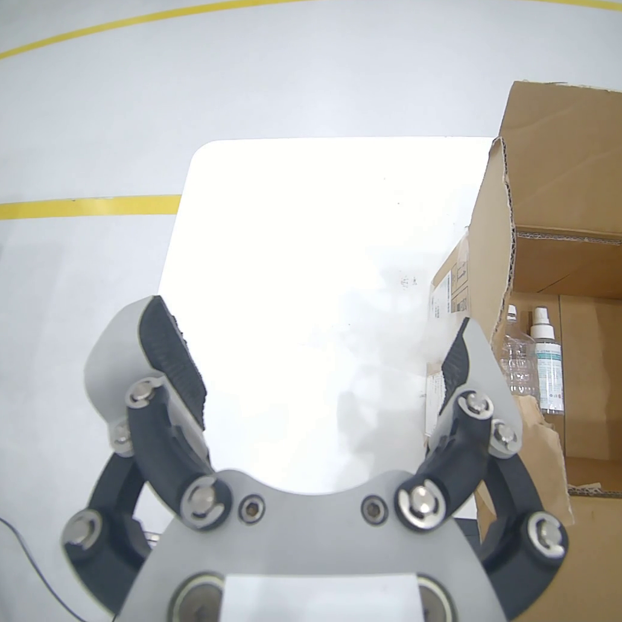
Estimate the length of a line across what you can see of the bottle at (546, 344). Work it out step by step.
True size ≈ 14.0 cm
Endpoints: (542, 306), (554, 413)
Size in pixels = √((554 - 542)² + (413 - 306)²) = 108 px
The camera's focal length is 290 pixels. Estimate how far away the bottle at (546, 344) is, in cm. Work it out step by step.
Depth = focal length · true size / size in pixels = 290 · 14.0 / 108 = 37.6 cm
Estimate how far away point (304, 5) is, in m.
1.547
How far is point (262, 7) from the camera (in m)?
1.580
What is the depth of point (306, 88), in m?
1.374
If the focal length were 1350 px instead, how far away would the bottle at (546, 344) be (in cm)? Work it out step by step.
Depth = focal length · true size / size in pixels = 1350 · 14.0 / 108 = 175.0 cm
